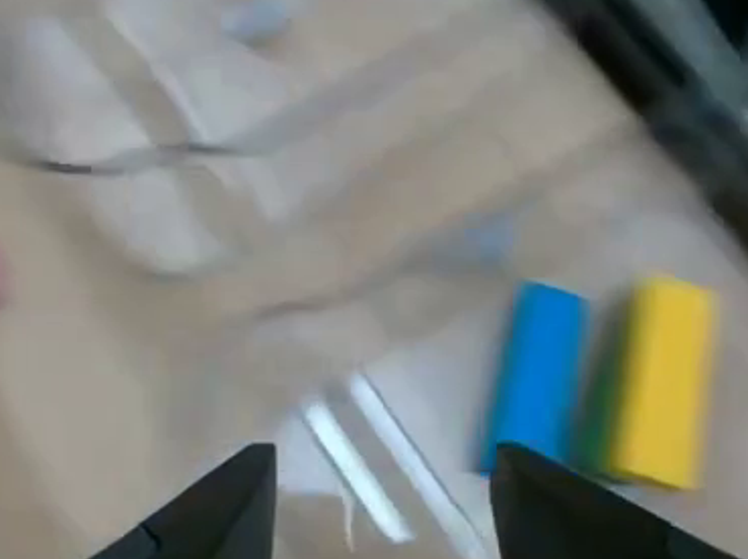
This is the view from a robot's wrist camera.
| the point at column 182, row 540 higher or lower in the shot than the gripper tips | lower |
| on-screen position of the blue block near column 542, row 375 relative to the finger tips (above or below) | above |
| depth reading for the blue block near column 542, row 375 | 24.9 cm |
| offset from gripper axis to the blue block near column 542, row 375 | 7.1 cm right / 4.0 cm down |
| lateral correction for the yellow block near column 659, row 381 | right |
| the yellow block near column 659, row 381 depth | 23.7 cm |
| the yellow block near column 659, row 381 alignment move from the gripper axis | 11.0 cm right / 3.7 cm down |
